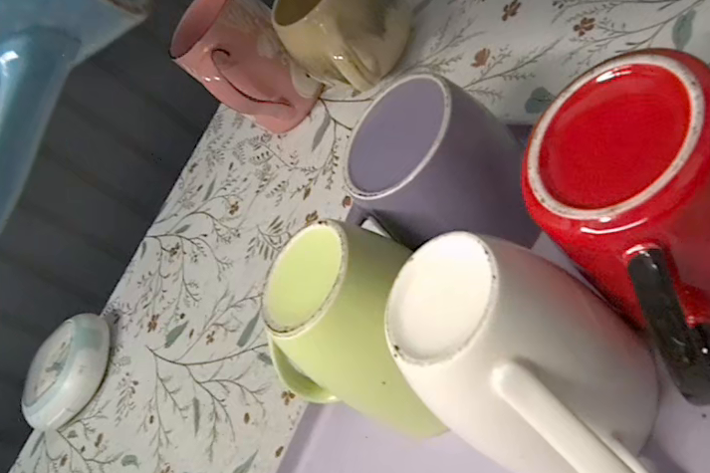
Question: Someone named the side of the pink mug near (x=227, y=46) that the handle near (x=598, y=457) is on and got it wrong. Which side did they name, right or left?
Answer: left

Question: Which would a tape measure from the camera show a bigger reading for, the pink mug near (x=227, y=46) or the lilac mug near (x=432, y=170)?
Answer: the pink mug

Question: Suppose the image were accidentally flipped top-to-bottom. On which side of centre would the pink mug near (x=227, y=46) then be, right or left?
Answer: left

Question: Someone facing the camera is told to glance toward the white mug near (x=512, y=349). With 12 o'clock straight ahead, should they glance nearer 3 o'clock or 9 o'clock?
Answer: 9 o'clock

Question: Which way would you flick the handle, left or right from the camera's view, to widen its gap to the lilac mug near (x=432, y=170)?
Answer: right

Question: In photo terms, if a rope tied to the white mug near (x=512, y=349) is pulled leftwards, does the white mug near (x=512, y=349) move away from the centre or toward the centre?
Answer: toward the centre

